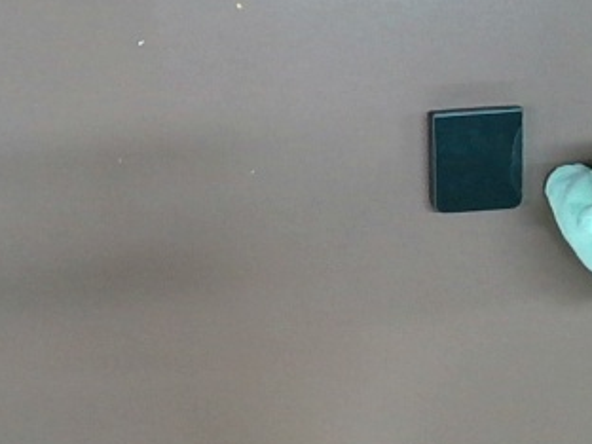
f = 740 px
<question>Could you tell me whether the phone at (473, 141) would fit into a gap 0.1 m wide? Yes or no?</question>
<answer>Yes</answer>
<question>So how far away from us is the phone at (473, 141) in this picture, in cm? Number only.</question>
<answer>58.8</answer>
